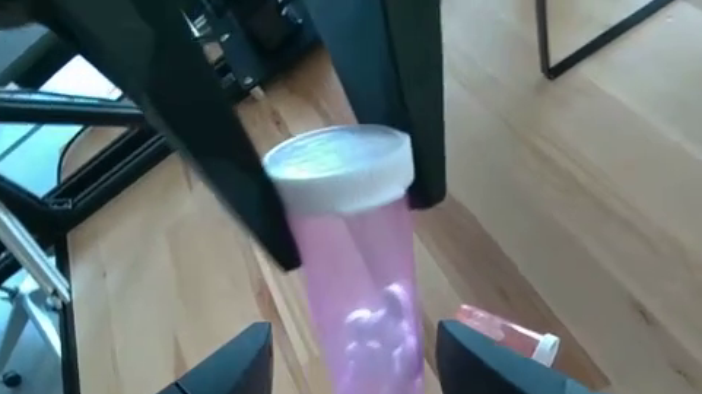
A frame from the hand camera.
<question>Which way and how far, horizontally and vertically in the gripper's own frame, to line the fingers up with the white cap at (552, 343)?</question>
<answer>0.130 m right; 0.092 m down</answer>
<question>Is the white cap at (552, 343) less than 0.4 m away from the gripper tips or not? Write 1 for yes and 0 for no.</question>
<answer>1</answer>
